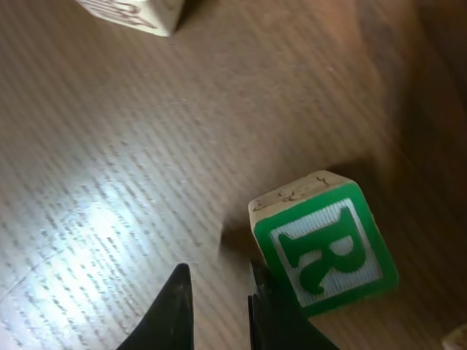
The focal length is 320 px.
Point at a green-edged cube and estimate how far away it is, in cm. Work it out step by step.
Location: (318, 238)
Opposite edges: (269, 267), (374, 221)
Span in the image = sqrt((374 - 269)^2 + (267 - 221)^2) = 115 px
Actual span: about 3.0 cm
Distance = focal length * actual span / span in the image = 320 * 3.0 / 115 = 8.3 cm
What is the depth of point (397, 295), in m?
0.11
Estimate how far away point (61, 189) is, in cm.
11.9
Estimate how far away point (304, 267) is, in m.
0.08
